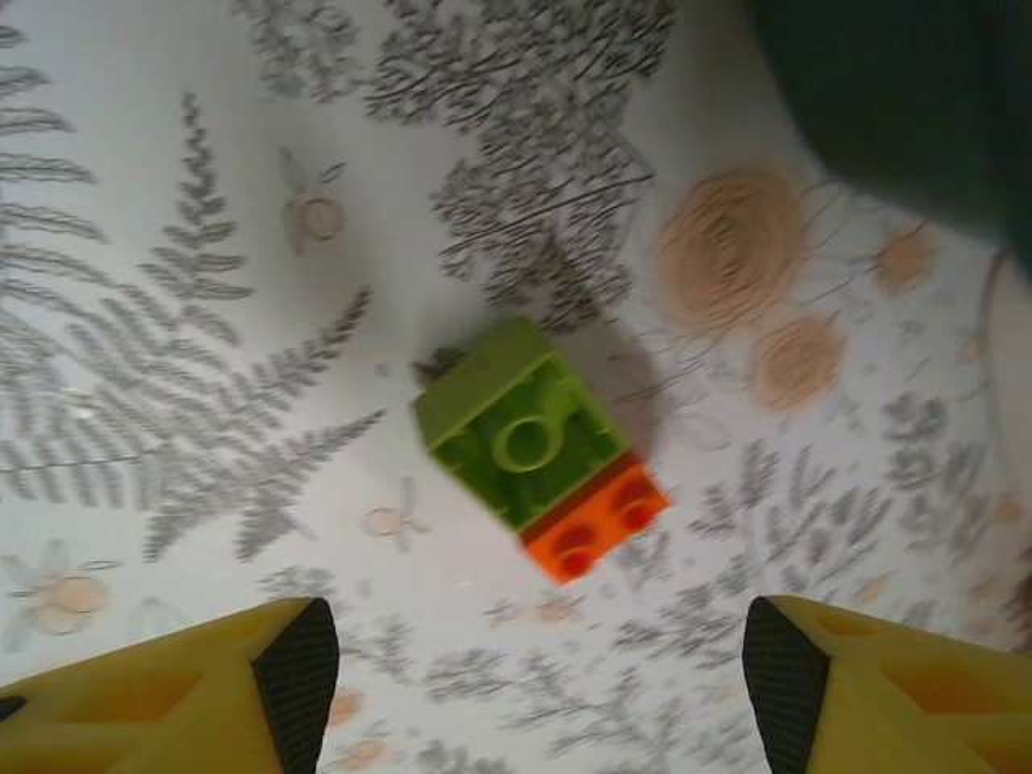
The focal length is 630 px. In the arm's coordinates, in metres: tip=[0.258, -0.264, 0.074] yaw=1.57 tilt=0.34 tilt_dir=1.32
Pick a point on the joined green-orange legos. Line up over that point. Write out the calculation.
Joined green-orange legos: pixel (524, 441)
Going straight down, the gripper lands at: (469, 472)
Error right in the image ≈ 0.013 m
Error up in the image ≈ 0.001 m
Image right, in the arm's axes = (cos(yaw), sin(yaw)) = (cos(1.57), sin(1.57)) = (0.001, 1.000)
Image up, in the arm's axes = (-sin(yaw), cos(yaw)) = (-1.000, 0.001)
Move = error right × image right + error up × image up = 0.013 × (0.001, 1.000) + 0.001 × (-1.000, 0.001) = (-0.001, 0.013) m
Goal = tip + move = (0.258, -0.264) + (-0.001, 0.013) = (0.257, -0.251) m
Length of the move = √((-0.001)² + 0.013²) = 0.013 m
Lined up to begin with (within 0.02 m)? 0.013 < 0.02, so yes
